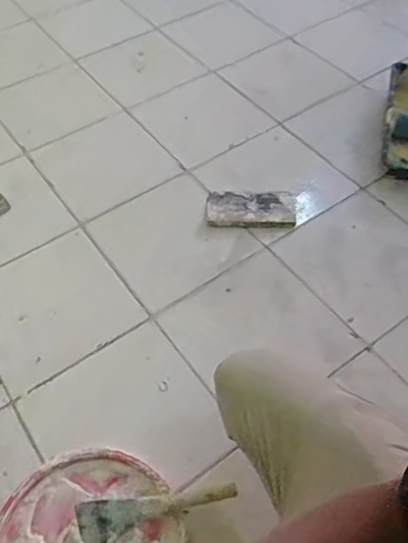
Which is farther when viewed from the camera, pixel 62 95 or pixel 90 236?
pixel 62 95

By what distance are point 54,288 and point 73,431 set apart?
0.313 meters

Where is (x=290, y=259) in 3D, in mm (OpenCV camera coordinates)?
(187, -25, 1155)

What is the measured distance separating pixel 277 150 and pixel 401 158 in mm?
299

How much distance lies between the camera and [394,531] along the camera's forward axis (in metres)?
0.416

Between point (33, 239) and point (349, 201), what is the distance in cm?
71.9

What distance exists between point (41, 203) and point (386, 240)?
78.7cm

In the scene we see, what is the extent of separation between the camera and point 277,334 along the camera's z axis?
3.377 ft

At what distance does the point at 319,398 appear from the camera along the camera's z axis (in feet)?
2.237

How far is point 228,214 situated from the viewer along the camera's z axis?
3.942 feet

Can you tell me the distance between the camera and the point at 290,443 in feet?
2.191

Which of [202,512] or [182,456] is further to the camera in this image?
[182,456]

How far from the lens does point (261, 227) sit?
3.898 ft

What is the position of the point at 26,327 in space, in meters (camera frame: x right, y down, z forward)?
(-0.352, 0.110, 1.056)

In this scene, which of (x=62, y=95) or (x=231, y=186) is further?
(x=62, y=95)

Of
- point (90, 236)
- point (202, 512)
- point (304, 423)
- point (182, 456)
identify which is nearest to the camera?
point (304, 423)

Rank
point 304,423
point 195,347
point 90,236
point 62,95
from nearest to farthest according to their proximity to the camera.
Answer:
point 304,423, point 195,347, point 90,236, point 62,95

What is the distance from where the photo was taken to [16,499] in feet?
2.802

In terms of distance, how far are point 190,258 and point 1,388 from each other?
0.458 metres

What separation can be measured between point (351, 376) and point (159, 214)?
522 mm

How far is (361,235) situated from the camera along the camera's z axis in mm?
1197

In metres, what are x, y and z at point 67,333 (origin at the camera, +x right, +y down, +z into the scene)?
(-0.267, 0.121, 1.046)

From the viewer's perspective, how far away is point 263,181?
4.502 feet
